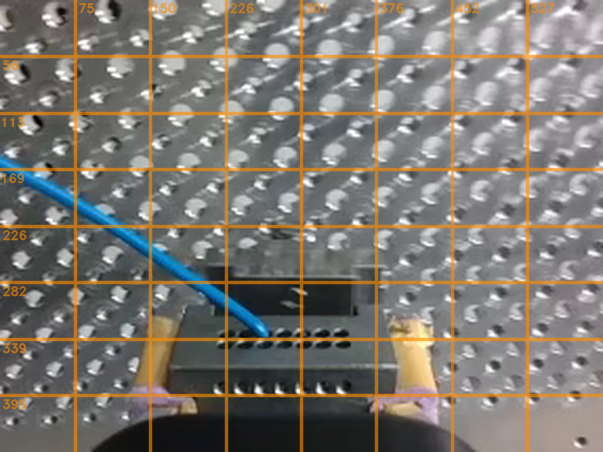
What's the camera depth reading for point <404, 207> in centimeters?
26.8 cm
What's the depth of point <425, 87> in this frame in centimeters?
24.8 cm
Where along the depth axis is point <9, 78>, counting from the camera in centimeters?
24.3 cm
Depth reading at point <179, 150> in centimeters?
25.6 cm
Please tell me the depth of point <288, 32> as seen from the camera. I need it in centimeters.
23.8 cm
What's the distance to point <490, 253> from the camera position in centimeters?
27.8 cm
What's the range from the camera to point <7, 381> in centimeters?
30.4 cm
